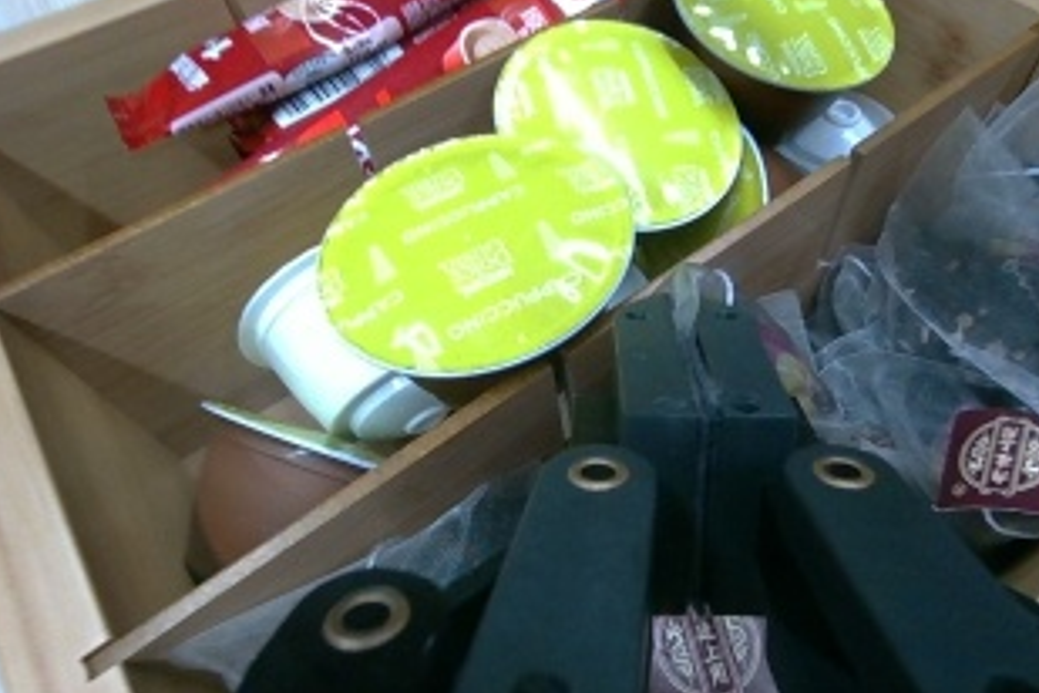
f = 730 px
Operator: the lid near <475, 250> broader than 7 cm
Return a boolean.
Robot: false
Operator: How far does the lid near <475, 250> sit from the tag near <1010, 455>? Report lengths in cm.
Robot: about 9.3 cm
Operator: Work out how far the lid near <475, 250> is from the camera's viewpoint. Report lengths in cm.
Robot: about 11.7 cm
Operator: Compute the depth of the tag near <1010, 455> in camera coordinates. Report lengths in cm.
Robot: about 11.8 cm
